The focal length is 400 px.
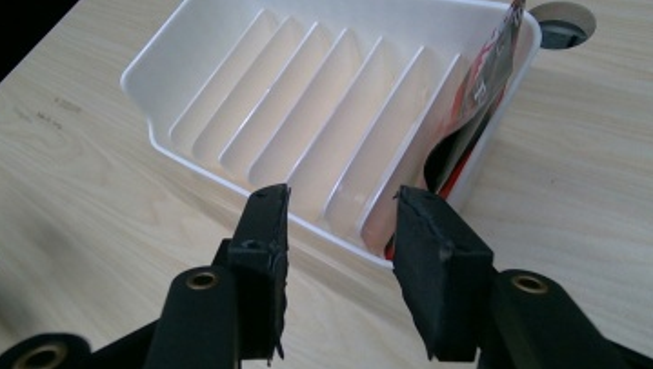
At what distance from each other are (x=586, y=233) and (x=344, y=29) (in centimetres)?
19.4

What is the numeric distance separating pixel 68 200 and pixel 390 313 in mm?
305

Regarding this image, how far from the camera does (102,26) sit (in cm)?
46.5

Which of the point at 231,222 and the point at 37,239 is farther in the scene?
the point at 37,239

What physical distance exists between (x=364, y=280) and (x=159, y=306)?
0.495 ft

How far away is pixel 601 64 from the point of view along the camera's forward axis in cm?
28.2

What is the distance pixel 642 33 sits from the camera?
28.5 cm

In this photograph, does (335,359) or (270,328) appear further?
(335,359)

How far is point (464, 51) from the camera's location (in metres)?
0.24

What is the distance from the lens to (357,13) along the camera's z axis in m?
0.26

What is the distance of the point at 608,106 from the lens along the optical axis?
0.875ft

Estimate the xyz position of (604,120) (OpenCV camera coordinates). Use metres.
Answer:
(0.178, -0.041, 0.263)

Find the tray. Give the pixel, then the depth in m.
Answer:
(182, 59), 0.287 m

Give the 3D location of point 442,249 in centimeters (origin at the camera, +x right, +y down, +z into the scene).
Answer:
(2.1, 1.2, 7.4)

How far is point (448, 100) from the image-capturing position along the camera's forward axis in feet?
0.78

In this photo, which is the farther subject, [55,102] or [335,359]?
[55,102]

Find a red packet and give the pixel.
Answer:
[488, 82]

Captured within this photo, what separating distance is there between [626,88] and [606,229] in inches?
4.05

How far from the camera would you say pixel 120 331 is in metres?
0.28
